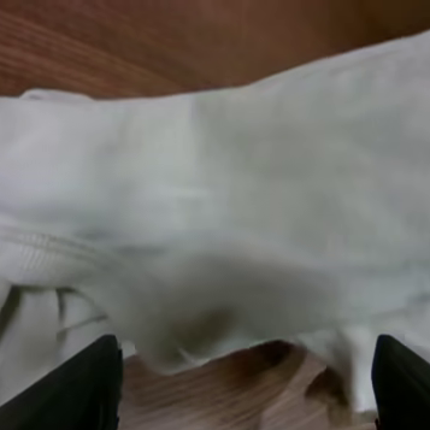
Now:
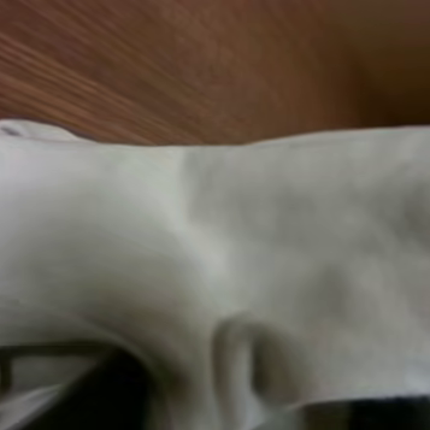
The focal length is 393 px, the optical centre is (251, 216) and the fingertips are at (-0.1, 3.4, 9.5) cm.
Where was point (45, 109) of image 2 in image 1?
[64, 80]
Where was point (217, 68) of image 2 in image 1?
[218, 28]
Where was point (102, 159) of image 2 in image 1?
[117, 114]
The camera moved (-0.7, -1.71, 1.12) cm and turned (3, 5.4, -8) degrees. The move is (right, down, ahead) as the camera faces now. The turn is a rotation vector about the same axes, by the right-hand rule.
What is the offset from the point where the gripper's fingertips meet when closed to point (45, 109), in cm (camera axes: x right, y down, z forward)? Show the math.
Same point in image 1: (64, 80)
Lens distortion: small
Corrected for the turn = (64, 80) rotated by (-3, -5.4, 8) degrees = (41, 69)
Parallax in y = 69 - 109 = -40 px
Pixels from centre = 69 - 216 = -147 px
Depth = (focal length · move down - pixels from centre · move ahead) / parallax = (393 · (-1.71) - (-147) · 1.12) / (-40) = (-672.03 - (-164.64)) / (-40) = -507.39 / (-40) = 12.7 cm
Right of the camera = (x - centre x) · depth / focal length = (45 - 251) · 12.7 / 393 = -6.7 cm
Down from the camera = (y - centre y) · depth / focal length = (109 - 216) · 12.7 / 393 = -3.5 cm
From the fingertips = (right, down, depth) - fingertips = (-6.7, -3.5, 12.7) - (-0.1, 3.4, 9.5) = (-6.6, -6.9, 3.2) cm
Would closing now pinch that exact spot? no
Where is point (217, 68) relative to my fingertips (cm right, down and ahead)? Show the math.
Same point in image 1: (218, 28)
Lens distortion: small
Corrected for the turn = (218, 28) rotated by (-3, -5.4, 8) degrees = (206, 46)
Parallax in y = 46 - 68 = -22 px
Pixels from centre = 46 - 216 = -170 px
Depth = (focal length · move down - pixels from centre · move ahead) / parallax = (393 · (-1.71) - (-170) · 1.12) / (-22) = (-672.03 - (-190.4)) / (-22) = -481.63 / (-22) = 21.9 cm
Right of the camera = (x - centre x) · depth / focal length = (217 - 251) · 21.9 / 393 = -1.9 cm
Down from the camera = (y - centre y) · depth / focal length = (68 - 216) · 21.9 / 393 = -8.2 cm
From the fingertips = (right, down, depth) - fingertips = (-1.9, -8.2, 21.9) - (-0.1, 3.4, 9.5) = (-1.8, -11.6, 12.4) cm
Would closing now pinch that exact spot? no
